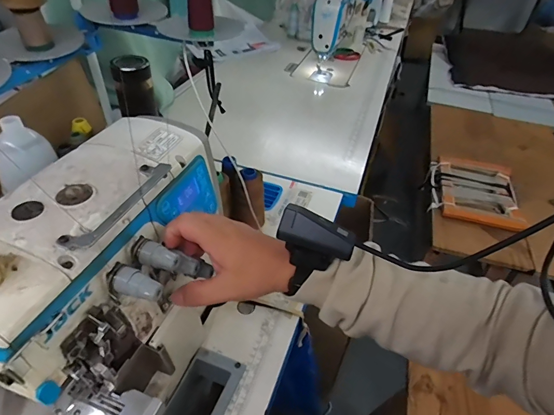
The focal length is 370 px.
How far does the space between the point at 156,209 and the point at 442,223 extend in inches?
39.52

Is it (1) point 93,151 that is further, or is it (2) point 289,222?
(1) point 93,151

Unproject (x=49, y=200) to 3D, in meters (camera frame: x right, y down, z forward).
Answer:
(-0.193, -0.006, 0.315)

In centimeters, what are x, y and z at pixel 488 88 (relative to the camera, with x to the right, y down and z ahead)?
(117.9, -66.0, 206.5)

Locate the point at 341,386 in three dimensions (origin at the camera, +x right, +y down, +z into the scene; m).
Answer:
(0.197, 0.544, 1.130)

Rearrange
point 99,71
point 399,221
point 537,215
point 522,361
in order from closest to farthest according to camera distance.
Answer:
point 522,361, point 99,71, point 537,215, point 399,221

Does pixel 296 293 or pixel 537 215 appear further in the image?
pixel 537 215

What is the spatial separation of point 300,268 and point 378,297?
80mm

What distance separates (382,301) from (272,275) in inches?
4.16

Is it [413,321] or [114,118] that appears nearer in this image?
[413,321]

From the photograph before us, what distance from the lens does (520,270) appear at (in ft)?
3.528

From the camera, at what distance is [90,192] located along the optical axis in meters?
0.324

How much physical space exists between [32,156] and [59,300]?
206 mm

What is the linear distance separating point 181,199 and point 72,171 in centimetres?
10.6

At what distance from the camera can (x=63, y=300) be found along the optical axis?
278 mm

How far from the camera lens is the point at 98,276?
30.9 cm

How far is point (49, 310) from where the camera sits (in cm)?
26.6

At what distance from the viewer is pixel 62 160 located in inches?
14.59

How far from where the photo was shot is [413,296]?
34.7 centimetres

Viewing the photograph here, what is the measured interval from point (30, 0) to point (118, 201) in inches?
14.91

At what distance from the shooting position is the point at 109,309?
315 mm

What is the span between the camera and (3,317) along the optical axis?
0.793 ft

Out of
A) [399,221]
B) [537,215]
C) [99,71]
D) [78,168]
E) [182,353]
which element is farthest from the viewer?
[399,221]
